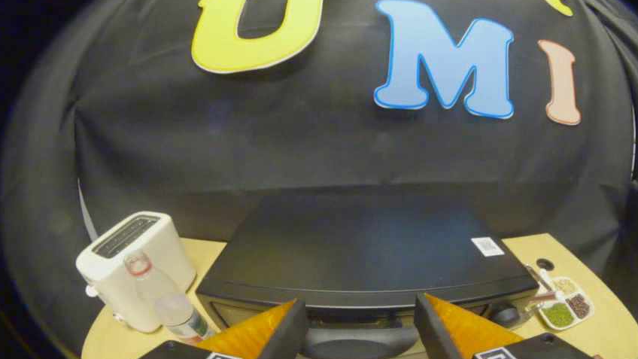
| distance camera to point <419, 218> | 30 centimetres |
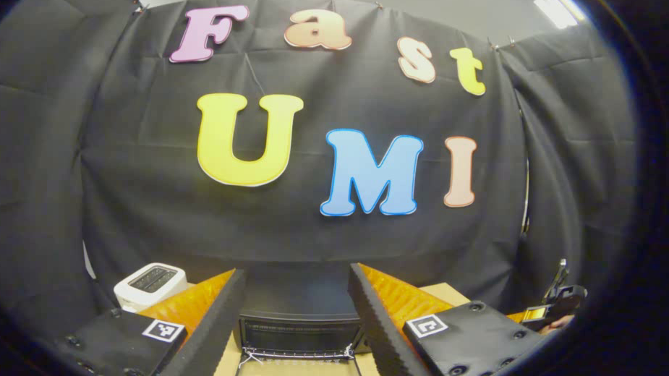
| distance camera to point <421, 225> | 84 centimetres |
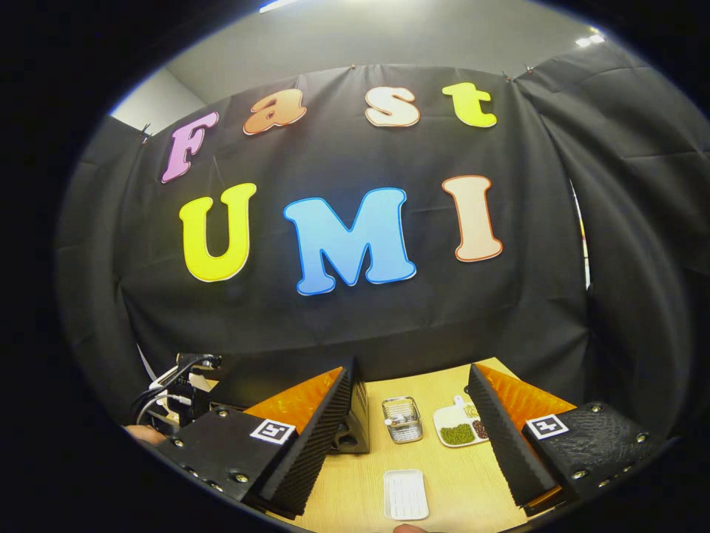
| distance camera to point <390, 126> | 62 centimetres |
